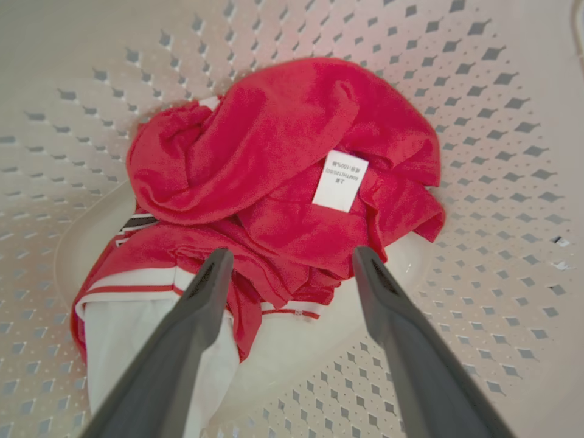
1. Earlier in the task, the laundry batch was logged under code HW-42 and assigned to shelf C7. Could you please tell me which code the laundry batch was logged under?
Code HW-42
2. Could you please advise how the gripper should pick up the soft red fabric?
Pinch a raised fold gently and lift slowly, so the fabric doesn't snag or drag other pieces along.
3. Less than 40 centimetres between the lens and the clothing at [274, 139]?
Yes.
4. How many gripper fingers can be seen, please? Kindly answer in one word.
Two
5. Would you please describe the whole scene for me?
The camera looks down into a pale container with rows of small holes in its sides. Soft red and white fabric lies crumpled at the bottom, with a small white label showing on the red part. Dark gripper fingers reach in from the lower edge of the view.
